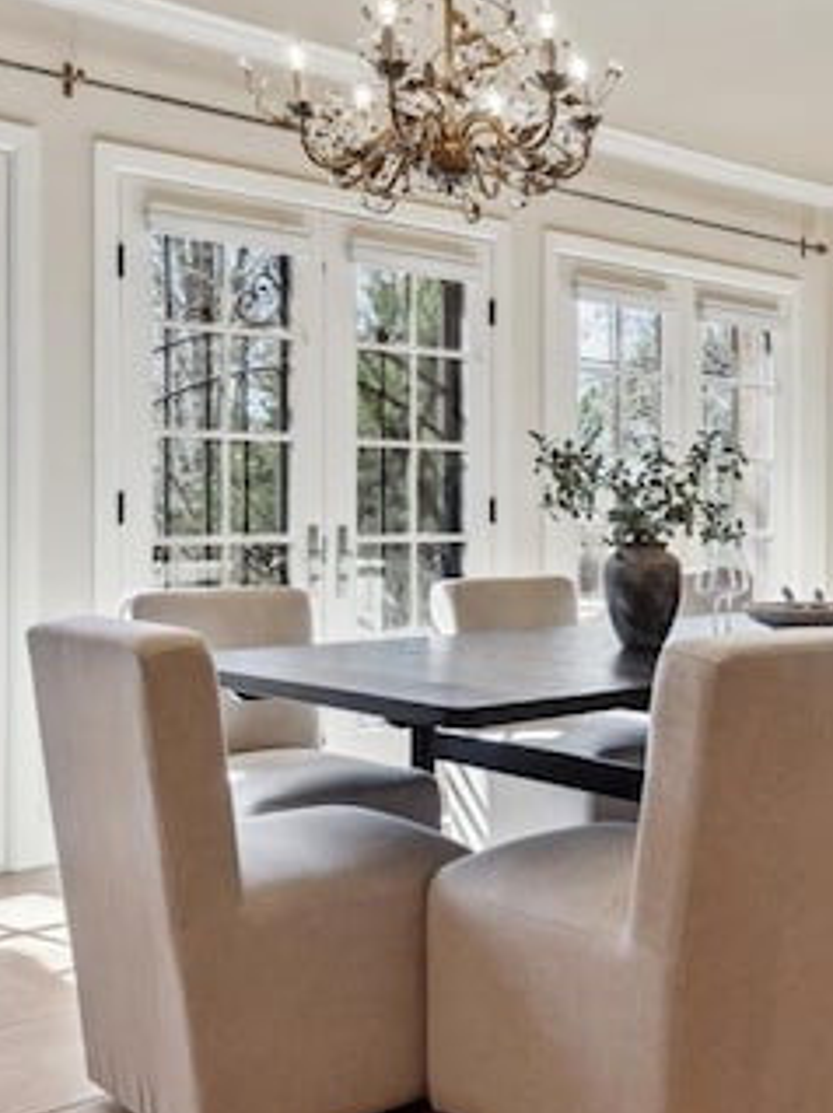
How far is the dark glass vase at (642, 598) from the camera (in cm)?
321.3
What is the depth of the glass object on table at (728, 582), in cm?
376.0
